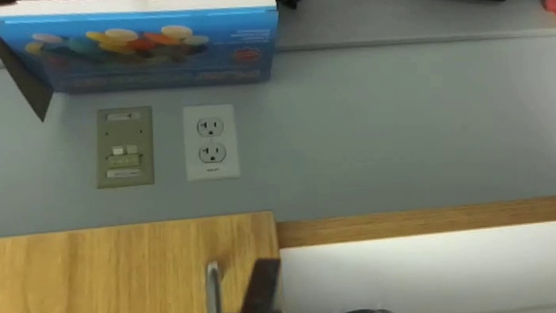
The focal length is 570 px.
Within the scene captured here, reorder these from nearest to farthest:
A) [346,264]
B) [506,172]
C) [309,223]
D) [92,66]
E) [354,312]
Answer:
[309,223] < [346,264] < [354,312] < [92,66] < [506,172]

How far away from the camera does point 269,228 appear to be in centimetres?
33.5

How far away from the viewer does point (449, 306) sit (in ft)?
1.86

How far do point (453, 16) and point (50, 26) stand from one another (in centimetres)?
56.5

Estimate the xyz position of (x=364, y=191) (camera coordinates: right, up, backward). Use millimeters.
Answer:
(115, -46, -751)

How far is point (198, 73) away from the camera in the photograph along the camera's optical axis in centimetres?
75.8

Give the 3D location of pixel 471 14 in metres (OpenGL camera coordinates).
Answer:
(0.295, 0.215, -0.873)

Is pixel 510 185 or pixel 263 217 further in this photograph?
pixel 510 185

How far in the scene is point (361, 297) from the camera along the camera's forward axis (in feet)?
1.60

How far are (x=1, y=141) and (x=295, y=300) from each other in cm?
49.9

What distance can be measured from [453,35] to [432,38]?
3.2 centimetres

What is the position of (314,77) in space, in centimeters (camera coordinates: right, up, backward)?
(5.3, 11.2, -82.9)

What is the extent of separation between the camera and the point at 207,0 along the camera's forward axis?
59.5cm

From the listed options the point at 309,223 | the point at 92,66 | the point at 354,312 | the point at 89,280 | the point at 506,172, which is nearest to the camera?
the point at 89,280

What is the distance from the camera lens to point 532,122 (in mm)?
802

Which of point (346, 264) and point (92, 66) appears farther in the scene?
point (92, 66)

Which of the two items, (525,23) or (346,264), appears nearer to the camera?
(346,264)

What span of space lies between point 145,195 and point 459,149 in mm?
425

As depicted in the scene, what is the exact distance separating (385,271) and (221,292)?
0.519 ft

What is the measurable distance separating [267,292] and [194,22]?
20.54 inches

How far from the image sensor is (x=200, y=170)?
2.497 ft

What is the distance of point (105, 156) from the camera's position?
76.8 centimetres

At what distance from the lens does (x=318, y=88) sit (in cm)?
82.0
